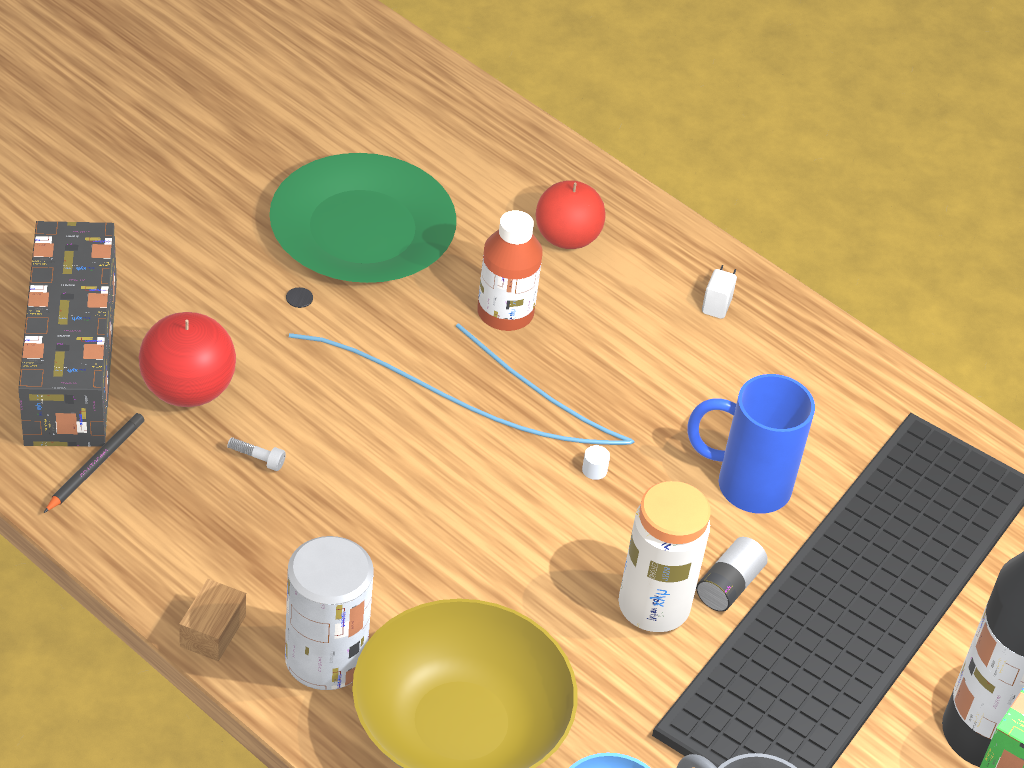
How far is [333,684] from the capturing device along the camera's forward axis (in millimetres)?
1881

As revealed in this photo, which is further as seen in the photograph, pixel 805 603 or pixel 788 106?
pixel 788 106

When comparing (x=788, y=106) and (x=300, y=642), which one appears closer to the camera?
(x=300, y=642)

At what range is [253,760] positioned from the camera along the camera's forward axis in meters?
2.556

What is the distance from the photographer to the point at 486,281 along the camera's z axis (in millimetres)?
2144

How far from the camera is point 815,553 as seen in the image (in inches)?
79.09

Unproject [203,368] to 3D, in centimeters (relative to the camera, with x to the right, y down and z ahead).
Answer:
(-26.4, -1.3, 202.8)

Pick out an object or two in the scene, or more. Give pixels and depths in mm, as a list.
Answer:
- jar (665, 556): 1878 mm
- box (68, 335): 2022 mm

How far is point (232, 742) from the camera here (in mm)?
2569

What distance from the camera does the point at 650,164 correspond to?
10.691 feet

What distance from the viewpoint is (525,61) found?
3382 millimetres

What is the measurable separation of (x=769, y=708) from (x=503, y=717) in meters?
0.214

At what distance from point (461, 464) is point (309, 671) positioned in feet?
0.898

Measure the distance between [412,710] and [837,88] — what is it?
1758 mm

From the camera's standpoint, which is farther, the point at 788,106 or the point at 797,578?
the point at 788,106

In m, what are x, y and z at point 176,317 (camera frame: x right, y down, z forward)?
(-0.290, -0.058, 2.048)

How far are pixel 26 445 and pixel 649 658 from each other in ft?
1.850

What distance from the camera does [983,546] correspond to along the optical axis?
203.5 centimetres
